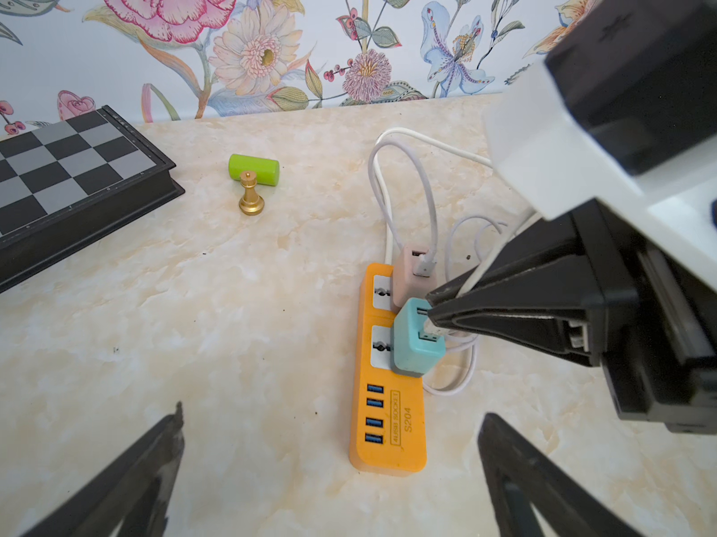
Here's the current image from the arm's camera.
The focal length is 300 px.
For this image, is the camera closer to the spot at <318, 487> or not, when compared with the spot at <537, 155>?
nope
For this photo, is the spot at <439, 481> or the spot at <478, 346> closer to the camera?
spot at <439, 481>
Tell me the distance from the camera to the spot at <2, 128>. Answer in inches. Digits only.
14.4
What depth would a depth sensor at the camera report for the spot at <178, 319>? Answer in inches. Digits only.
10.3
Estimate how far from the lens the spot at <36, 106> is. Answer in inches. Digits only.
14.4
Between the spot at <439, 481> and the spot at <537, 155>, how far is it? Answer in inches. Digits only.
9.3
